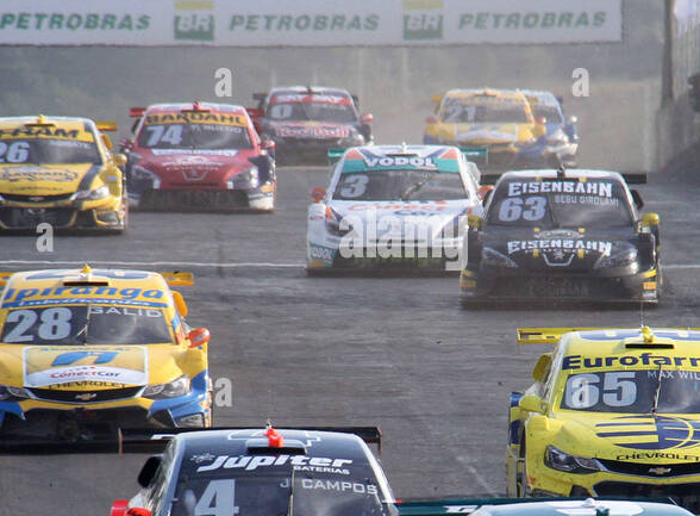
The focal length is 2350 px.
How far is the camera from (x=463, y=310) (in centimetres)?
3095

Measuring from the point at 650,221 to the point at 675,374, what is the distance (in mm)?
11205

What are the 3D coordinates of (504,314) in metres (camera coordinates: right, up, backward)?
(2.01, -0.73, -30.61)

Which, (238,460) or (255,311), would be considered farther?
(255,311)

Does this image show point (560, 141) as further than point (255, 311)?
Yes

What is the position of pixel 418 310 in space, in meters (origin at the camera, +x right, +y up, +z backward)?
(0.90, -0.69, -31.00)

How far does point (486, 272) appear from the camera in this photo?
1211 inches

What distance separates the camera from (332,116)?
5214 cm

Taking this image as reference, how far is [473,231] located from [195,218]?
35.1ft

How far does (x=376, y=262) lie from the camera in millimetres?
33722

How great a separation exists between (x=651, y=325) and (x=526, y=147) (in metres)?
21.4

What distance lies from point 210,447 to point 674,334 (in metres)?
5.66

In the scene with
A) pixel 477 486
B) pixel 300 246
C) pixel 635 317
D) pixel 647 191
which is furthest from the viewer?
pixel 647 191

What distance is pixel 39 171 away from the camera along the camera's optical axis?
36644 mm

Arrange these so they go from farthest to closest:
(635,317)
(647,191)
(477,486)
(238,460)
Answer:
(647,191), (635,317), (477,486), (238,460)

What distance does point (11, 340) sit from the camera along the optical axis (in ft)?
74.0

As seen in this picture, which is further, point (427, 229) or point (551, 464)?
point (427, 229)

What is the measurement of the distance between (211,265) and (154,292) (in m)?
11.7

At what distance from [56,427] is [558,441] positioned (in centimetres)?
557

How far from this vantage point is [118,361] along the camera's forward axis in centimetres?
2211

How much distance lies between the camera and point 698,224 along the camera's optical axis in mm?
40045

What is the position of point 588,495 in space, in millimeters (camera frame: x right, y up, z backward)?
(1823, -1809, -17922)

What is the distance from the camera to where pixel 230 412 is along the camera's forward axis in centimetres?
2412
